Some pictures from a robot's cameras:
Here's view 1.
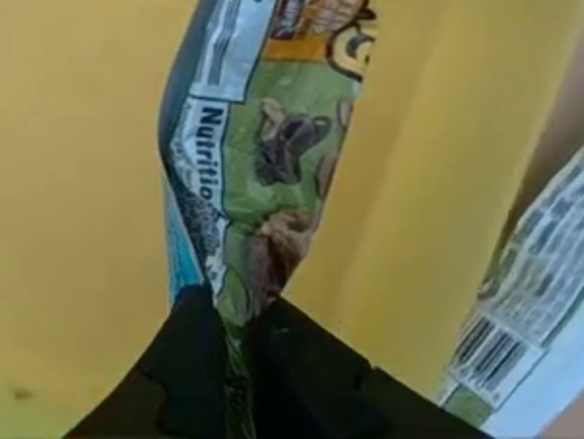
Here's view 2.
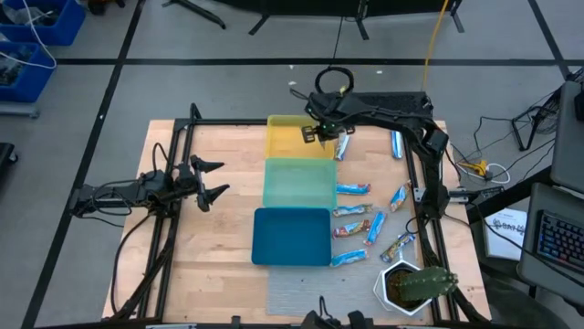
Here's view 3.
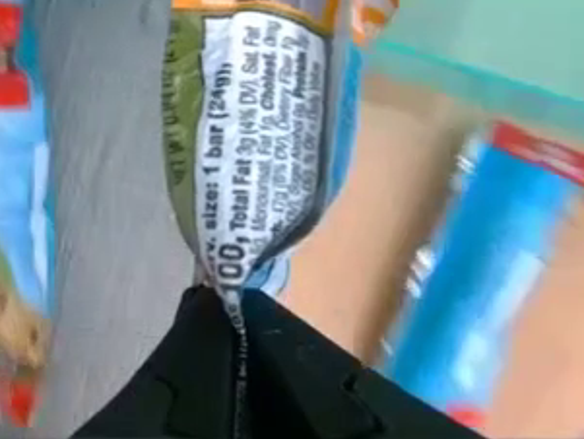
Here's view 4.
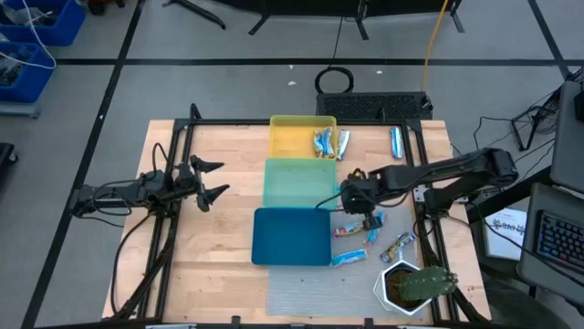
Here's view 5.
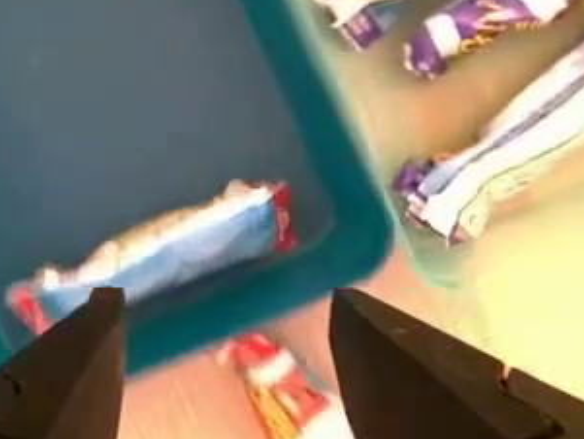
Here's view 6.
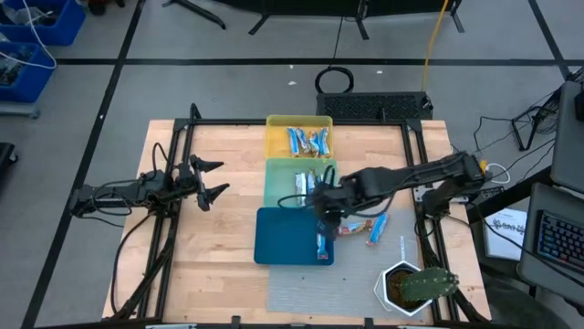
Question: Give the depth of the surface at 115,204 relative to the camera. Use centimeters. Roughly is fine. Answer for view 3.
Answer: 18

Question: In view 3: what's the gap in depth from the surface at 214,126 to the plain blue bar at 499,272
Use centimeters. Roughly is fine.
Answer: 10

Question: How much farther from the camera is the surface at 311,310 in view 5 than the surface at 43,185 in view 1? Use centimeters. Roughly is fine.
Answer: 11

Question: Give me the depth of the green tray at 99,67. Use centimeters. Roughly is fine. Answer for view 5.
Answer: 28

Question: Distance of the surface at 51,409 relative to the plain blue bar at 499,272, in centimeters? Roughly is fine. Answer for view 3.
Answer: 14

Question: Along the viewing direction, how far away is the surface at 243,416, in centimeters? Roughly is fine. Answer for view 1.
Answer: 9

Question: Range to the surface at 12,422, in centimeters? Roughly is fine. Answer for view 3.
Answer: 16

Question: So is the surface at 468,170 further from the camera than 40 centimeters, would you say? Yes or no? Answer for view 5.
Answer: No

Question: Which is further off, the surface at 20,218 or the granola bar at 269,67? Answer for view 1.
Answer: surface at 20,218

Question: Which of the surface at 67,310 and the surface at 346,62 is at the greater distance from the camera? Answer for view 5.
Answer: surface at 346,62

